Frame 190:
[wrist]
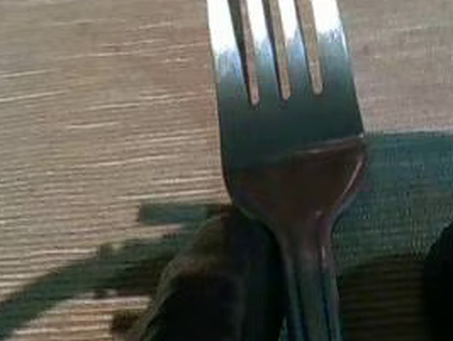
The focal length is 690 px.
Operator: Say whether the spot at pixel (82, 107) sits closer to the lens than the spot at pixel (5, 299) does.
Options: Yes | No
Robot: No
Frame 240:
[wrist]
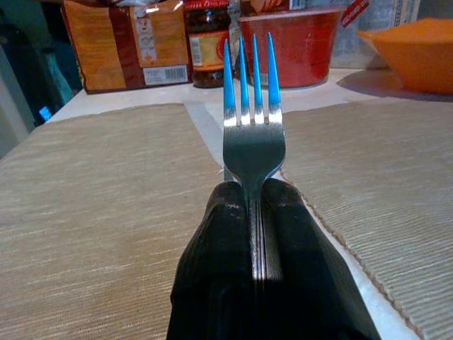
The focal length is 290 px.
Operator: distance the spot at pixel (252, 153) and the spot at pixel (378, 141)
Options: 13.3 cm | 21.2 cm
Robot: 13.3 cm
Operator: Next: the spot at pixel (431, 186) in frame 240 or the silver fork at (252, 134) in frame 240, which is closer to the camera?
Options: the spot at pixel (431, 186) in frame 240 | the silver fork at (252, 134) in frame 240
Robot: the silver fork at (252, 134) in frame 240
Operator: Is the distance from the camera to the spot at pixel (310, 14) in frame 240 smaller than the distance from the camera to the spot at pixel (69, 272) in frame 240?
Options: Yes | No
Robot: No
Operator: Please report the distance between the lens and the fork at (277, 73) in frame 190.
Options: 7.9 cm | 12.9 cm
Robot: 12.9 cm
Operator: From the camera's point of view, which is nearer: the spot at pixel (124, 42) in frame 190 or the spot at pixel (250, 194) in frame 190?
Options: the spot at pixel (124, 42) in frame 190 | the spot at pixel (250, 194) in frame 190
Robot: the spot at pixel (250, 194) in frame 190
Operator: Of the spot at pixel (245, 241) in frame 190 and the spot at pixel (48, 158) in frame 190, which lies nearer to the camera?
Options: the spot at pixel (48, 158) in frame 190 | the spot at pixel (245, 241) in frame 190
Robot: the spot at pixel (245, 241) in frame 190
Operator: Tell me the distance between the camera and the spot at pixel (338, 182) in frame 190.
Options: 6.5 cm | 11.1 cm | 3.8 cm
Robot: 11.1 cm
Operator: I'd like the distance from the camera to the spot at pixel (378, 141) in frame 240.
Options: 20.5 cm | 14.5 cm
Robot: 20.5 cm
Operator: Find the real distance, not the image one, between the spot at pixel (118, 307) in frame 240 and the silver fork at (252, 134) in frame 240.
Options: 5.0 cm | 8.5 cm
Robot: 8.5 cm
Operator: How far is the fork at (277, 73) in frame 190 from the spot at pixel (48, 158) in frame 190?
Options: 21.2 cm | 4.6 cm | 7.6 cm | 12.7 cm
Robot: 4.6 cm
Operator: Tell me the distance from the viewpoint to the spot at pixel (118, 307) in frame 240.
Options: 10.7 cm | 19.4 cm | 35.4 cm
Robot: 10.7 cm
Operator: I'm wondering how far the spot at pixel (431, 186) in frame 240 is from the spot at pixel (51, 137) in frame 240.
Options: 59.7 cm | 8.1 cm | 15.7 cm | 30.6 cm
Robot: 30.6 cm
